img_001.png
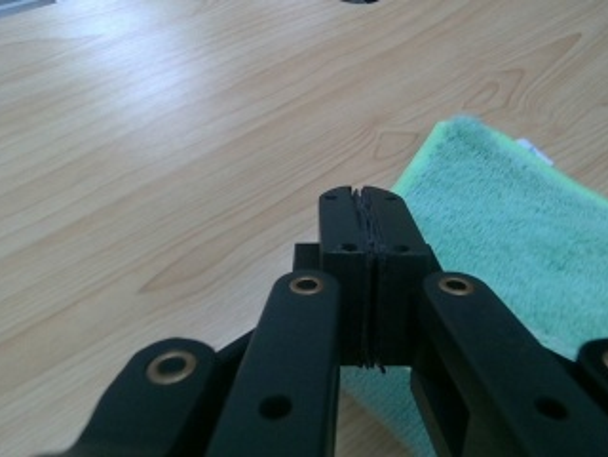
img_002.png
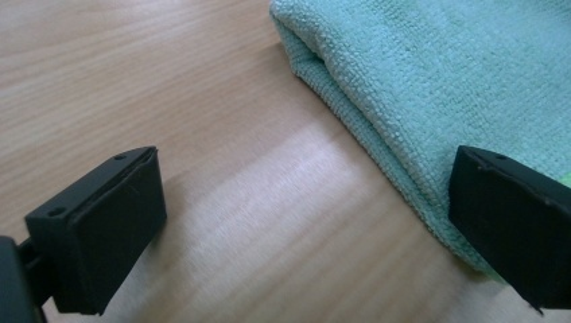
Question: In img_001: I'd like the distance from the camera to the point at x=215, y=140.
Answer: 21.3 centimetres.

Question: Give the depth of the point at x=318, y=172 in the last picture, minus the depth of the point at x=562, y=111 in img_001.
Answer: -13.0 centimetres.

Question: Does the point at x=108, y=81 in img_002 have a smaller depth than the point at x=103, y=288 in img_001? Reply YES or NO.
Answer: YES.

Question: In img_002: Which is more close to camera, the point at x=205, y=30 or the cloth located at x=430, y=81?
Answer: The cloth located at x=430, y=81.

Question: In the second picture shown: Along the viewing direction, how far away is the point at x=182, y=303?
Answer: 8.6 centimetres.

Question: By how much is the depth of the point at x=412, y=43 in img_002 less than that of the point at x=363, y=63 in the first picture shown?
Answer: 14.7 centimetres.

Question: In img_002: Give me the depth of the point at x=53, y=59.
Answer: 11.9 centimetres.

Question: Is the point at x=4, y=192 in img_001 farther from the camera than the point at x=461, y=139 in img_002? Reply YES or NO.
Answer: YES.

